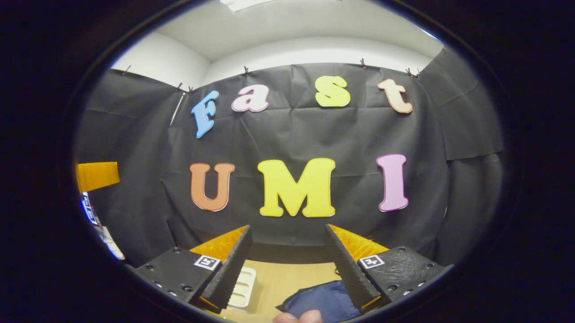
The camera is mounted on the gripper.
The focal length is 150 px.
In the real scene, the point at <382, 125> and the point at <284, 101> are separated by 23 inches, point to point.
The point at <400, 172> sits 23 inches from the camera.
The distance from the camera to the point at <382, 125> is 25 inches.
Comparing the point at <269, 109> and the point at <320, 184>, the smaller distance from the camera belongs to the point at <320, 184>.
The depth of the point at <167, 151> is 36 inches.
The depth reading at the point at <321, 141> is 28 inches.
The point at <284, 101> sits 31 inches from the camera.
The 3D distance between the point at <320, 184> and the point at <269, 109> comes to 23 inches.
